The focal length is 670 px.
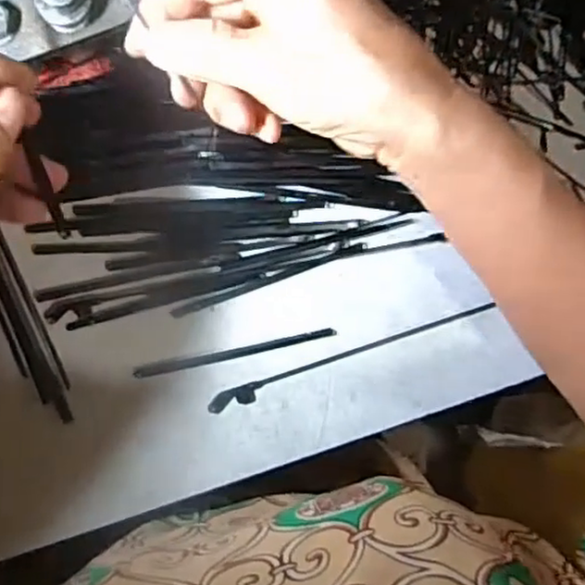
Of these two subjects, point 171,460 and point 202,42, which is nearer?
point 202,42

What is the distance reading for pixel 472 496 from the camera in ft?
3.398

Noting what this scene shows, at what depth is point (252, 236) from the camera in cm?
33.6

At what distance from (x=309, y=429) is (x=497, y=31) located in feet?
0.716

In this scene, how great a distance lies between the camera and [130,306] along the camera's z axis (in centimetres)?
32.6

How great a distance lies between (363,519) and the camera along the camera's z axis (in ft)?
0.878

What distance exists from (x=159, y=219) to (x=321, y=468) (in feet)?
0.721

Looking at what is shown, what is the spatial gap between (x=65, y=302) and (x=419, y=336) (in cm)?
17.9

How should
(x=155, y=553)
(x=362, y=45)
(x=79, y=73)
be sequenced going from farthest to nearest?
(x=79, y=73) > (x=155, y=553) > (x=362, y=45)

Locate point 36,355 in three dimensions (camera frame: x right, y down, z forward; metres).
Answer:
(-0.125, 0.031, 0.314)

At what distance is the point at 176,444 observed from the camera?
326mm

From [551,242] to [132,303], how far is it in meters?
0.188

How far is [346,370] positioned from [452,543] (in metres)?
0.109

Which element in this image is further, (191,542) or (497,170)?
(191,542)

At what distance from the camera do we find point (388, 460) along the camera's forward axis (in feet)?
1.542

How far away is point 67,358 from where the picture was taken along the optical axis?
0.317m

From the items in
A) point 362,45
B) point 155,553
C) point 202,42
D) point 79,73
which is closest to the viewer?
point 362,45

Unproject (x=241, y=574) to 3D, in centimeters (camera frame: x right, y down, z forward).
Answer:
(-2.1, 11.3, 25.8)

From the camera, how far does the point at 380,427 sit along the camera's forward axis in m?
0.345

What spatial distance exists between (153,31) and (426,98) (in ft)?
0.362

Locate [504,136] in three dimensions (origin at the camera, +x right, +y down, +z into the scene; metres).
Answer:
(0.074, -0.054, 0.252)

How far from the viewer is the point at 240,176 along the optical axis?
33.0 centimetres
